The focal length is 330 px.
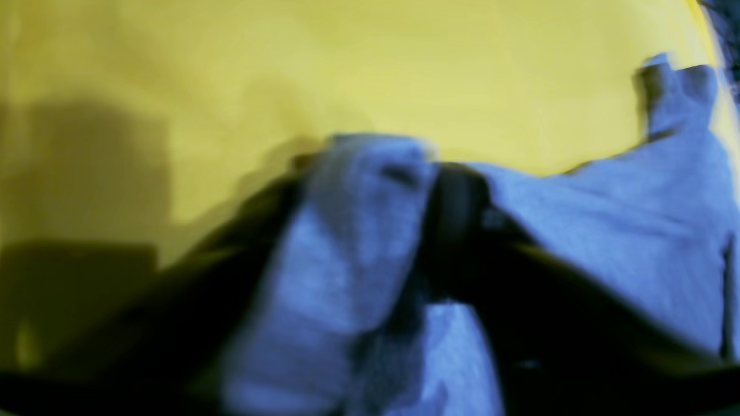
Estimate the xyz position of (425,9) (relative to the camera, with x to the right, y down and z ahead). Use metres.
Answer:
(0.025, -0.089, 0.146)

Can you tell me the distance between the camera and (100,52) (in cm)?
8.8

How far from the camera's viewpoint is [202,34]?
101mm

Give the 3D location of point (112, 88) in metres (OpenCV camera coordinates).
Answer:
(-0.069, -0.032, 0.089)

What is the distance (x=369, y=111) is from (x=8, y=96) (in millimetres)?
100

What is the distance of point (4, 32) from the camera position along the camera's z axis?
7.9 centimetres

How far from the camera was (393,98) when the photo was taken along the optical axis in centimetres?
13.4

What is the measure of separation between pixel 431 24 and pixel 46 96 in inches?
5.42

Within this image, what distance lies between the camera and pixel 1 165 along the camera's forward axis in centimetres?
7.6

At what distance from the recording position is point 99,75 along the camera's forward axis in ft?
0.288

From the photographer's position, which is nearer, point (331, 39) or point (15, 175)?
point (15, 175)

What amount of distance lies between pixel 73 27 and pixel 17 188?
4.4 cm

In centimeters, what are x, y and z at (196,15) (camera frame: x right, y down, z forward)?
(-5.3, -5.9, 10.0)

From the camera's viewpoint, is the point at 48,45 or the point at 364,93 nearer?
the point at 48,45

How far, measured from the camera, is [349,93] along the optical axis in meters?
0.124

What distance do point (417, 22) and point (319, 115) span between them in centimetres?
6.7

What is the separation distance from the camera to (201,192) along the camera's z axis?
9.5cm

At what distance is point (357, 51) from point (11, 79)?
99 mm

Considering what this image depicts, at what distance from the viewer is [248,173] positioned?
0.336ft

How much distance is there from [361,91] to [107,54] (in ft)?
0.253
